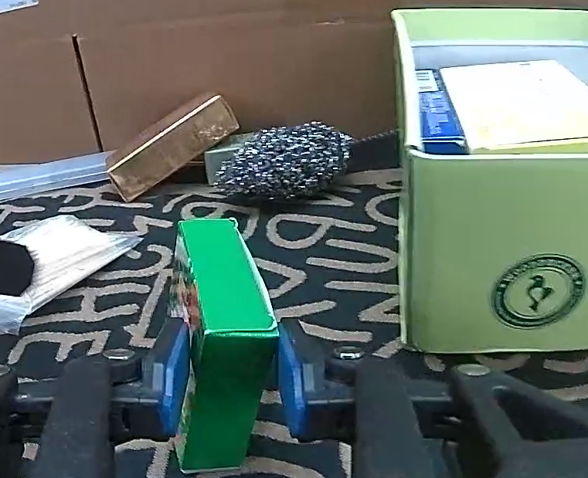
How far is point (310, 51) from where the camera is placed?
33.1 cm

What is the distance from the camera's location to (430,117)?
0.758 feet

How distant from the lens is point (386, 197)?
12.34 inches

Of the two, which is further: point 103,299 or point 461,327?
point 103,299

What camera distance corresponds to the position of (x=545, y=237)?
0.577ft

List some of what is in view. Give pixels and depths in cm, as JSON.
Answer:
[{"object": "gold box", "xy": [171, 144], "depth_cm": 32.6}]

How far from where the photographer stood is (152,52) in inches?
13.36

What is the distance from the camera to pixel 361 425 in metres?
0.078

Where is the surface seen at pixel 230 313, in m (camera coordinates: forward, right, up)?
(0.120, -0.013, -0.016)

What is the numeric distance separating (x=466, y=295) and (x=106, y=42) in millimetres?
270

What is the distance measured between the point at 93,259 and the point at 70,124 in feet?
0.477

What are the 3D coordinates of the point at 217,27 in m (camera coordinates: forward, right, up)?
(0.327, -0.044, 0.127)

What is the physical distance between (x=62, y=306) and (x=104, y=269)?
0.031m

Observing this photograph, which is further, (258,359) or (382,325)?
(382,325)

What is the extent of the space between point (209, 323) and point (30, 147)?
33.5 cm

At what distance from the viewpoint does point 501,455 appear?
6.7cm

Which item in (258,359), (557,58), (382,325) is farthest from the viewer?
(557,58)

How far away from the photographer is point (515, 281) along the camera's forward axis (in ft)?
0.621
